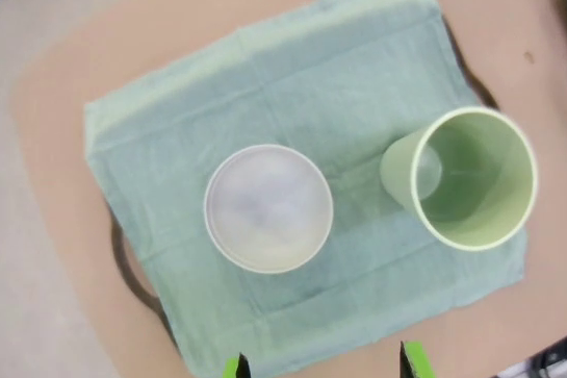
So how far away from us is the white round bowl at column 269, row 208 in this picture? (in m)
Around 0.360 meters
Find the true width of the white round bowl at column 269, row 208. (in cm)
Around 12.2 centimeters
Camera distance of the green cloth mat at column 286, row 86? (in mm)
Around 343 millimeters
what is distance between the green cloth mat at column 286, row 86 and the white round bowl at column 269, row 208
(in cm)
Around 11.8 centimeters
